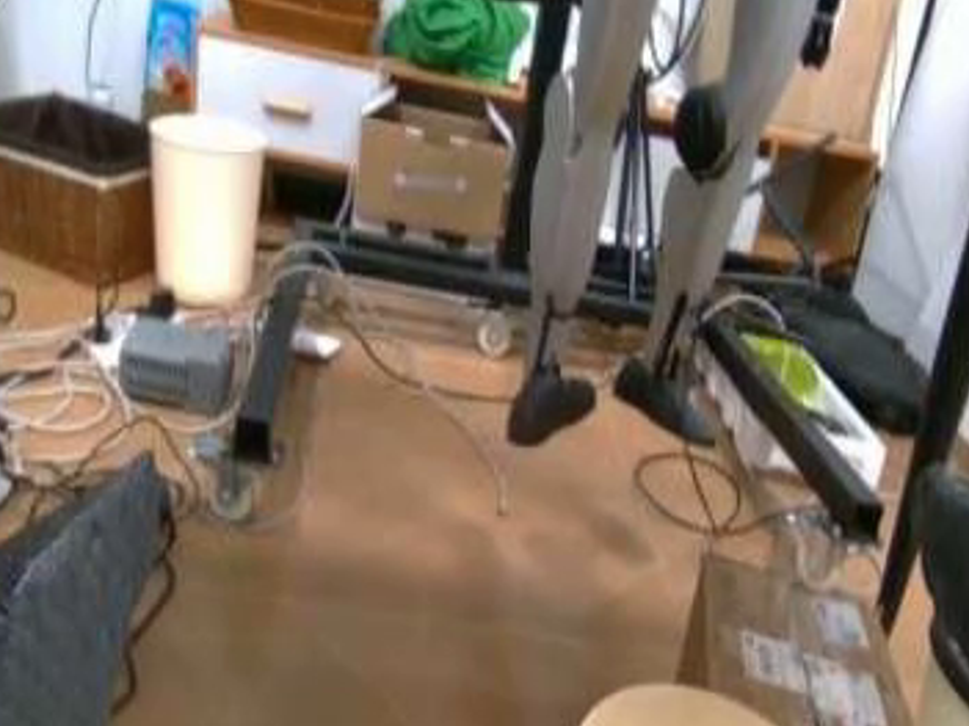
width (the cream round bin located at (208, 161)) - 0.21 m.
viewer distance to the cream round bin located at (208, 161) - 1.82 m.
